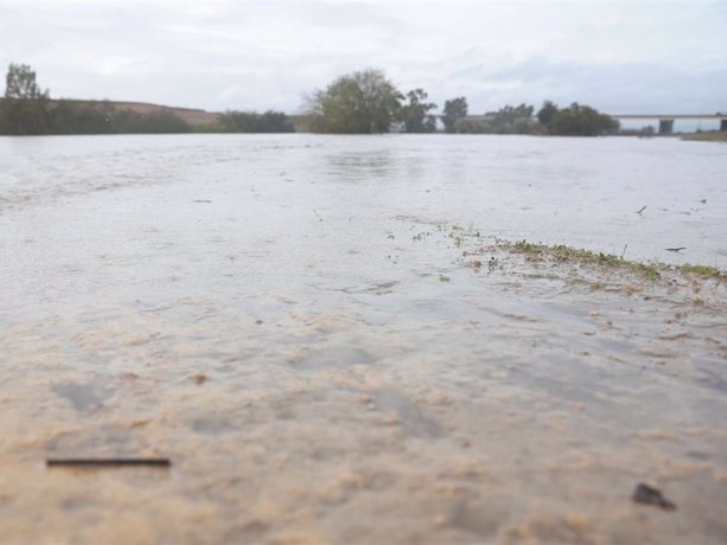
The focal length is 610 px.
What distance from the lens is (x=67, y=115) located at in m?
59.9

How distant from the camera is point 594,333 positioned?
11.2ft

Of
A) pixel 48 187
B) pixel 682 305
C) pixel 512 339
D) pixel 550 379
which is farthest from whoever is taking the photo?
pixel 48 187

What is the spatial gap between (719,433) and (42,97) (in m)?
63.7

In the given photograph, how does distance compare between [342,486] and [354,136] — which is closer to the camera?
[342,486]

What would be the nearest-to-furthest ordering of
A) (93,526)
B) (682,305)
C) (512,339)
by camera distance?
(93,526) < (512,339) < (682,305)

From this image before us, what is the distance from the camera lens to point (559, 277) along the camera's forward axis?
4.80m

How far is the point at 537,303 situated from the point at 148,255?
3.45 metres

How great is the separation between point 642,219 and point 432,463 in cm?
717

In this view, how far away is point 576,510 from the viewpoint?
176 cm

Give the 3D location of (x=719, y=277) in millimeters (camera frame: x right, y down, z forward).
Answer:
(2789, 42, 4710)

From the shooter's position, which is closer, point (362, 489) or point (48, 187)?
point (362, 489)

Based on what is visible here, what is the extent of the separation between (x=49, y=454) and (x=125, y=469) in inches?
12.3

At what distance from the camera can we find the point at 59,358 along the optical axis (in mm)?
2984

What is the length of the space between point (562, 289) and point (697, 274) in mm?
1320

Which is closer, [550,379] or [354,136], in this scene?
[550,379]

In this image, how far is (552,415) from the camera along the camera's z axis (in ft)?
7.83

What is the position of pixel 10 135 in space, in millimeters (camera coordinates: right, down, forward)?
(-30864, -11966, 53309)

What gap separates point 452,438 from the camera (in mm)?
2205

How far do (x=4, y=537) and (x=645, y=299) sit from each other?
3876mm

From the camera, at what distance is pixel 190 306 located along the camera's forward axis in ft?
12.8

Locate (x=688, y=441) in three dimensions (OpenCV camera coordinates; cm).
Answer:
(117, 61, 217)

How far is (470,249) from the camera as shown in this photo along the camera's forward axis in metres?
5.98
